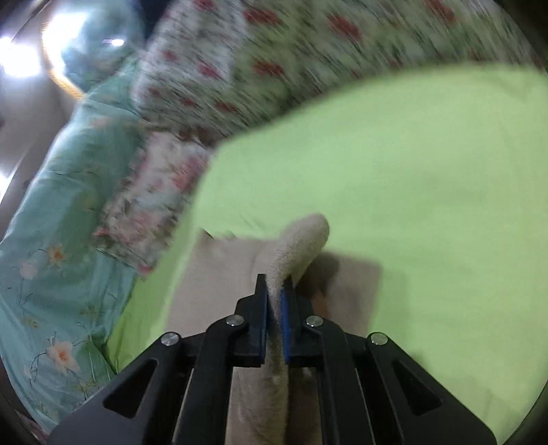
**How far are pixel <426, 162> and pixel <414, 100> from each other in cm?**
10.1

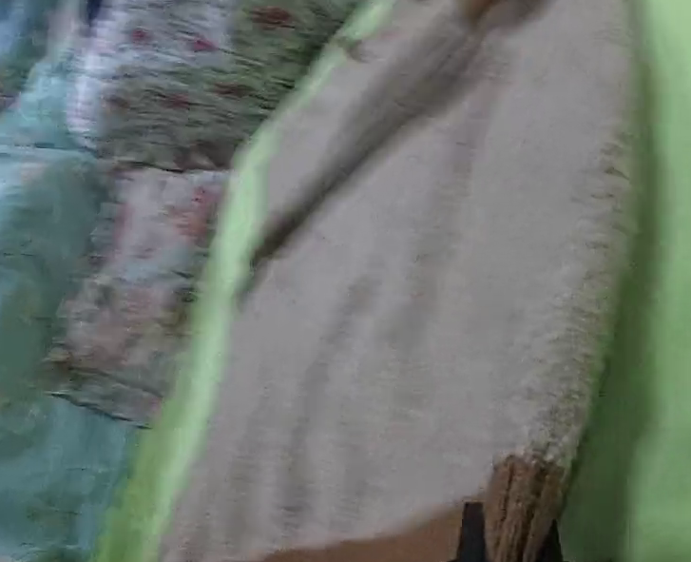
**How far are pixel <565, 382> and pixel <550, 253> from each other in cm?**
7.3

